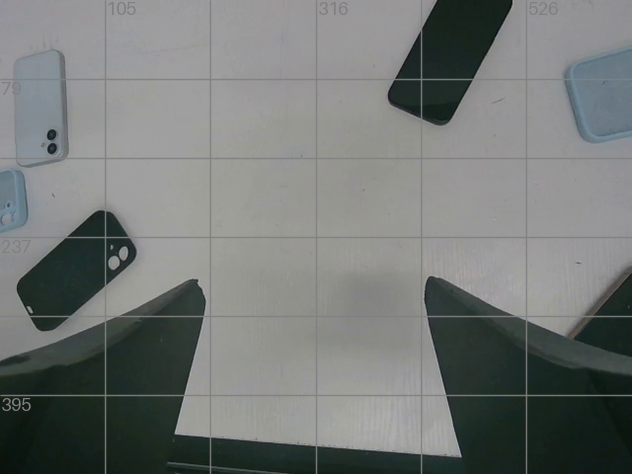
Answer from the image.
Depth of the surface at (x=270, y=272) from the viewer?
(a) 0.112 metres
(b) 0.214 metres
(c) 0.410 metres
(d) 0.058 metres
(c)
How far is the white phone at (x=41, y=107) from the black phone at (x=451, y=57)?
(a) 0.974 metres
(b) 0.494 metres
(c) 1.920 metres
(b)
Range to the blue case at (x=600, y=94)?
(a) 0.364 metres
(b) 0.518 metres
(a)
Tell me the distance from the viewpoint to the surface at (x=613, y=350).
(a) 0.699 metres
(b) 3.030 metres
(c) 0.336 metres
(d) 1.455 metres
(c)
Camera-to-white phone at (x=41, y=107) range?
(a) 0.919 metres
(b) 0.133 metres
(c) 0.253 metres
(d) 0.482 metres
(d)
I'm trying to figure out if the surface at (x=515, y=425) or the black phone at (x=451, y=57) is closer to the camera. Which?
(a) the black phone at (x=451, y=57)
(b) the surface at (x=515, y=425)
(b)
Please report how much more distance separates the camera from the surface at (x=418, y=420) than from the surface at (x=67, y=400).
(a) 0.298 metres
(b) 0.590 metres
(a)
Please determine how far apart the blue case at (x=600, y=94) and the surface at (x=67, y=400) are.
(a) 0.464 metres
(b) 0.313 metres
(a)
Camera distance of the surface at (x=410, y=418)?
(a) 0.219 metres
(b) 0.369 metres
(b)
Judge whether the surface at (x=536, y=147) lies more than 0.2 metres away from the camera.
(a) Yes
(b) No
(a)
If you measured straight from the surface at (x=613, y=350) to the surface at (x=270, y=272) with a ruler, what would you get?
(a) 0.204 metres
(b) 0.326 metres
(b)
